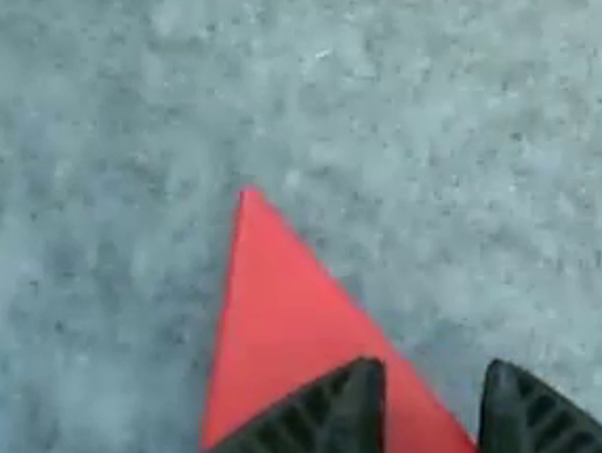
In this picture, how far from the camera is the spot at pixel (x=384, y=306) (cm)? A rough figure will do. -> 14 cm.
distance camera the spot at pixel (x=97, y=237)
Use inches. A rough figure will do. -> 6 in.
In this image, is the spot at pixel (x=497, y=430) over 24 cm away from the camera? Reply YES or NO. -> NO.
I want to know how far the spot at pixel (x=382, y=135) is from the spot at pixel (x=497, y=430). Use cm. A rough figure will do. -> 5 cm.
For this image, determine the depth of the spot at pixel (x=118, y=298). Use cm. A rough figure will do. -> 14 cm.
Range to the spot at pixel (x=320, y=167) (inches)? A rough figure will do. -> 6 in.
